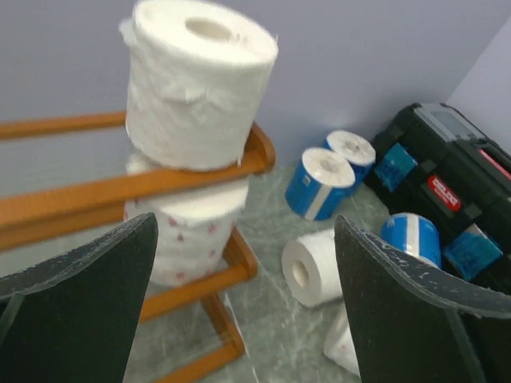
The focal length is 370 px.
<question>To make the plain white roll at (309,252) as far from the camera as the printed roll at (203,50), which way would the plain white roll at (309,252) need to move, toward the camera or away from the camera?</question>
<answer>toward the camera</answer>
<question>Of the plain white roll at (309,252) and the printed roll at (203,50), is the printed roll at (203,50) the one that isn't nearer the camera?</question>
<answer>no</answer>
